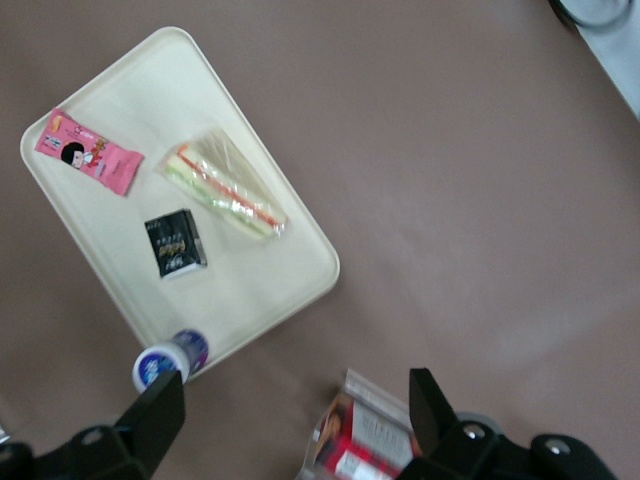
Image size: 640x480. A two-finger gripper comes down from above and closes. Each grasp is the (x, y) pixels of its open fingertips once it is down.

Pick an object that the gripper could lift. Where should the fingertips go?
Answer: [[84, 177], [108, 128]]

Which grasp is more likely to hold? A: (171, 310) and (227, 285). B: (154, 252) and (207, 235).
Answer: B

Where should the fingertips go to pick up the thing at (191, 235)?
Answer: [[151, 257], [209, 228]]

